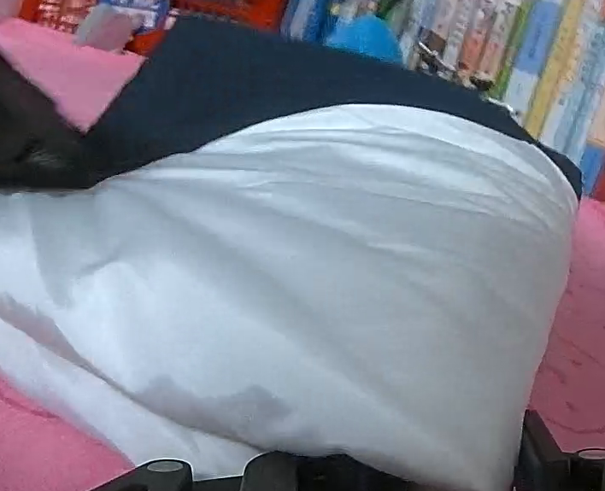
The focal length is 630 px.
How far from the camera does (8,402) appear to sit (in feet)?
0.51

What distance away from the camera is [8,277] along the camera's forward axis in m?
0.15

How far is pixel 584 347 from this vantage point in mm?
273

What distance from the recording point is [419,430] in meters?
0.11

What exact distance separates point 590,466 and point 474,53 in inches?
21.89

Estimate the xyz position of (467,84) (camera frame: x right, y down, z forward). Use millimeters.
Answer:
(154, -156, 589)

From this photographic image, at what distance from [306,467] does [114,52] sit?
0.62 m

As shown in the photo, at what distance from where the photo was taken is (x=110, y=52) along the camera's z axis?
0.64 meters

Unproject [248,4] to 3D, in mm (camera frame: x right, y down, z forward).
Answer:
(-61, -233, 601)

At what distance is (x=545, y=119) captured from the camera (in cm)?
58.1

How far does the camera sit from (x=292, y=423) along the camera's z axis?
0.361 ft

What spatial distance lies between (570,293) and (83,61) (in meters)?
0.47

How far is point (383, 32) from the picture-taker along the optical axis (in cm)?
54.6

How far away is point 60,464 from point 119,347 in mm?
39

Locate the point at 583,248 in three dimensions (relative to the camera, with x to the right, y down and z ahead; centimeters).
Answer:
(19.3, 0.1, 41.6)

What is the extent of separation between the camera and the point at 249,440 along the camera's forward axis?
11.3cm
